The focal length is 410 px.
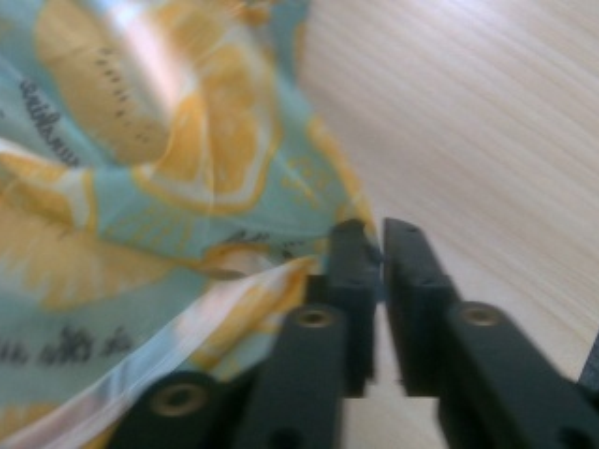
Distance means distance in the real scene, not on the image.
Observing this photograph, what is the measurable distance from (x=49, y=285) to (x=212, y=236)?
0.201ft

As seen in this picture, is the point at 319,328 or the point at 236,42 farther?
the point at 236,42

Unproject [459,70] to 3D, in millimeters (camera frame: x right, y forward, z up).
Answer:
(78, 190, 75)

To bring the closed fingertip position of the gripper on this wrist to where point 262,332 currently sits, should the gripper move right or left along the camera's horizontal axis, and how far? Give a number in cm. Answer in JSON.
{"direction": "left", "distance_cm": 3.2}

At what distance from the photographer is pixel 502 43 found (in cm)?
19.5

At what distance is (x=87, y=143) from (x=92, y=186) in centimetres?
2.4

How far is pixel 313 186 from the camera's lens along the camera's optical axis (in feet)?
0.53

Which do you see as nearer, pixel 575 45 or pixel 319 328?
pixel 319 328

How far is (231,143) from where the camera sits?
170 millimetres

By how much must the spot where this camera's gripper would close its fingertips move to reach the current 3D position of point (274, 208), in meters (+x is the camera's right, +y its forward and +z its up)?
(-0.029, 0.053, 0.013)

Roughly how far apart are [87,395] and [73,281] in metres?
0.04

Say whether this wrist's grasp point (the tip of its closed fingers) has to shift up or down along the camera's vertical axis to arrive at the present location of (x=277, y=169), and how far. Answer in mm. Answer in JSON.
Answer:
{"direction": "up", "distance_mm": 29}

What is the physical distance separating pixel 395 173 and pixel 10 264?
0.15 meters

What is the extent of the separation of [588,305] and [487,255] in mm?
49

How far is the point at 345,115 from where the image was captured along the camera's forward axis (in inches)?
7.21

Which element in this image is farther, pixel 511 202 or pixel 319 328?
pixel 511 202

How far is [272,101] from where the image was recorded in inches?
6.70

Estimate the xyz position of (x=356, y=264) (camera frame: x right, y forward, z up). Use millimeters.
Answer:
(12, 86, -9)

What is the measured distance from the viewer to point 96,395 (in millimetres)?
141

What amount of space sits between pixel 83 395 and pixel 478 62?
21.6 cm

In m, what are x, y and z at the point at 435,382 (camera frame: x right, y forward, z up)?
(0.025, 0.073, -0.029)

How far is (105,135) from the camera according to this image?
17.7 cm

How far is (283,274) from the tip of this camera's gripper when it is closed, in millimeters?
53

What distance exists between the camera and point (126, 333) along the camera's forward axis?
0.506 ft

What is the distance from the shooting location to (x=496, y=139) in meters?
0.18
